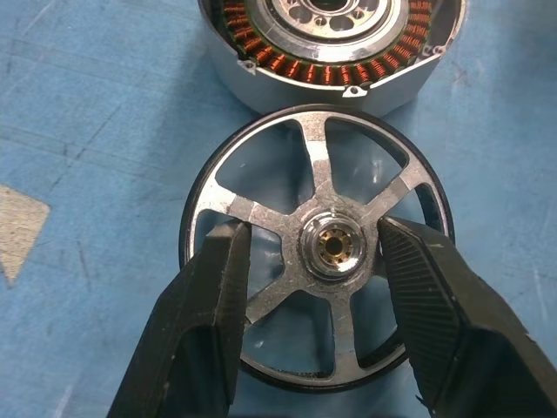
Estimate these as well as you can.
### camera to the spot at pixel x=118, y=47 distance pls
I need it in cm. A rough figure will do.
14 centimetres

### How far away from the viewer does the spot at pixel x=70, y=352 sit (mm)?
108 millimetres

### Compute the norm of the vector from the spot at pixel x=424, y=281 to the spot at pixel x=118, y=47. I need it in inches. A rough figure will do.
6 inches

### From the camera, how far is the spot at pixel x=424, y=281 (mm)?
72 millimetres

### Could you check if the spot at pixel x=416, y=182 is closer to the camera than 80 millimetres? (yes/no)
no

